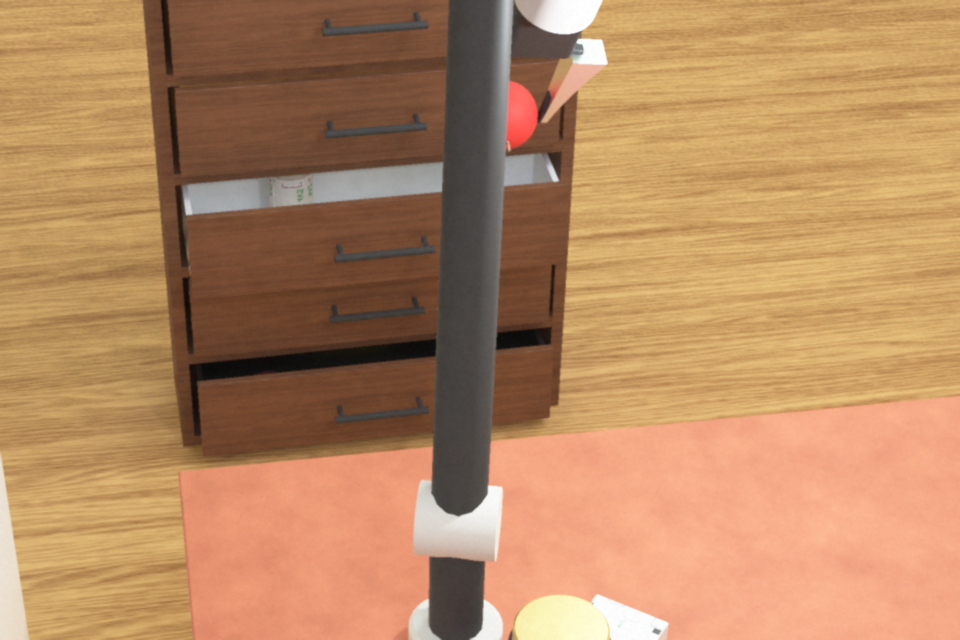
For the point at column 771, row 440 versus the point at column 78, row 495, the deeper object is the point at column 78, row 495.
The point at column 413, row 629 has a depth from the camera of 5.8 ft.
From where the picture was taken, the point at column 403, row 517 is about 6.3 ft away.
From the lens, the point at column 423, row 631 is about 5.8 ft away.
The point at column 449, row 548 is at a depth of 5.5 ft.
